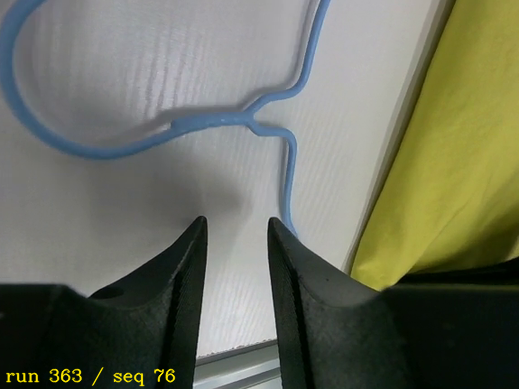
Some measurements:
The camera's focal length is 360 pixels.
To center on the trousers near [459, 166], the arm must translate right.
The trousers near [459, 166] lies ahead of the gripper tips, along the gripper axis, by 4.6 centimetres.
